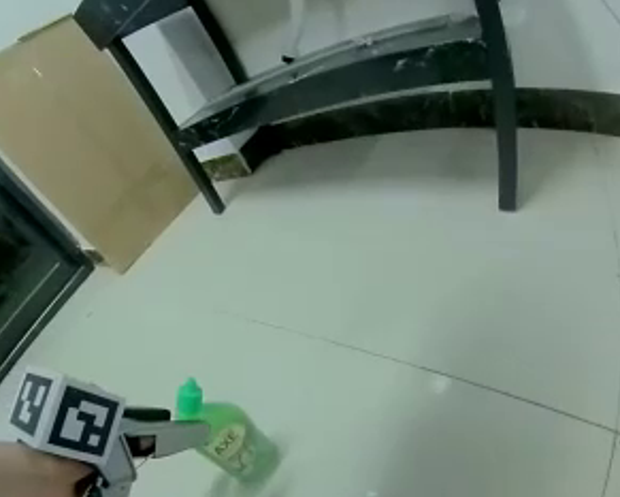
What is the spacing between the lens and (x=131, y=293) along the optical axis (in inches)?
40.44

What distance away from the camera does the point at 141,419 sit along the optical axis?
259 mm

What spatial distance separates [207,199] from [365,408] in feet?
3.10

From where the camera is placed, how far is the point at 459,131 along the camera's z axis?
1.09 m

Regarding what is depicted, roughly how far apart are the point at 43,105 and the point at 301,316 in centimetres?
118.7

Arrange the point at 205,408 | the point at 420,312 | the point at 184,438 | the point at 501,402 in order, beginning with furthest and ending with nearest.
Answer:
the point at 420,312 > the point at 501,402 > the point at 205,408 > the point at 184,438

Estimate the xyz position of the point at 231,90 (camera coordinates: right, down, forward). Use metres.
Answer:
(-0.238, -0.549, 1.101)

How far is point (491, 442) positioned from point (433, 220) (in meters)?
0.51

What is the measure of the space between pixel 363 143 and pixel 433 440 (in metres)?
1.05

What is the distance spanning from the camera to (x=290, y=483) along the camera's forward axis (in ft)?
1.30

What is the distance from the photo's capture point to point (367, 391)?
49.6 centimetres

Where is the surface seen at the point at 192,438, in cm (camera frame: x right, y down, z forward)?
(-12.0, 20.3, 29.0)

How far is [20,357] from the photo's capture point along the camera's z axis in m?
1.01

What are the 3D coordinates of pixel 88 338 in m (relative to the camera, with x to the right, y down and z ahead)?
(-0.757, 0.276, 0.905)

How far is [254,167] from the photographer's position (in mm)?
1430

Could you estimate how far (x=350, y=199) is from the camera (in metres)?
0.97

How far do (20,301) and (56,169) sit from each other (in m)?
0.68

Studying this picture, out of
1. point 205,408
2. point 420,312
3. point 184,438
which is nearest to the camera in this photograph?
point 184,438

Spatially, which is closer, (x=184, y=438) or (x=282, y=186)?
(x=184, y=438)

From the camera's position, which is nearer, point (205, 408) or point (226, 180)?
point (205, 408)

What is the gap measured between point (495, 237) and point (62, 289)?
1.65 metres

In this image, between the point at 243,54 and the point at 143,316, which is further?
the point at 243,54

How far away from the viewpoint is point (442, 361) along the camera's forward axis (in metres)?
0.50
